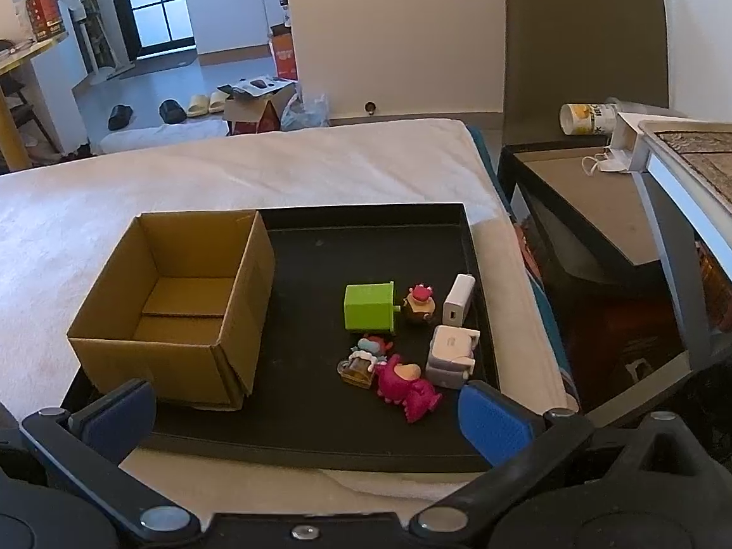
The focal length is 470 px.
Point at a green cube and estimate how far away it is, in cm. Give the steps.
Position in the image: (369, 306)
Opposite edges: (343, 308), (398, 308)
Span in the image = 398 - 343 = 55 px
Actual span: about 5.2 cm
Distance = focal length * actual span / span in the image = 470 * 5.2 / 55 = 44.4 cm
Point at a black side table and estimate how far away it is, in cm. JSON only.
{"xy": [590, 194], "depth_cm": 62.2}
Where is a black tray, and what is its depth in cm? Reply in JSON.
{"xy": [356, 245], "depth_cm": 57.3}
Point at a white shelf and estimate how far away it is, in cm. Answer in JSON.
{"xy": [705, 206], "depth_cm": 22.5}
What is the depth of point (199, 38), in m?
2.649
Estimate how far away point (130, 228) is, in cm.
49.5
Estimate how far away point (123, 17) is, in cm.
292.6
